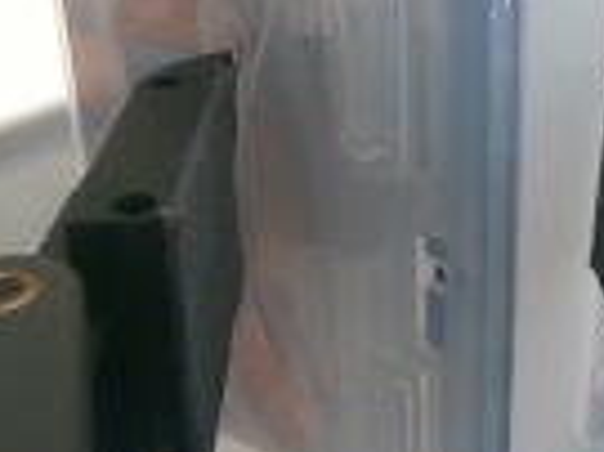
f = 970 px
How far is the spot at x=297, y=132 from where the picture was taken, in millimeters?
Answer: 126
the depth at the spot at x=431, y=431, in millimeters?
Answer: 127
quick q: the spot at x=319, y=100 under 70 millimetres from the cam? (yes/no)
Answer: no
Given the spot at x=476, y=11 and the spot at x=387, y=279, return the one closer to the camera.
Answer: spot at x=476, y=11
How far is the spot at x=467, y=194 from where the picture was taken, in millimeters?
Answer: 107
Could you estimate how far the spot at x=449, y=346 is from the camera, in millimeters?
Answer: 118
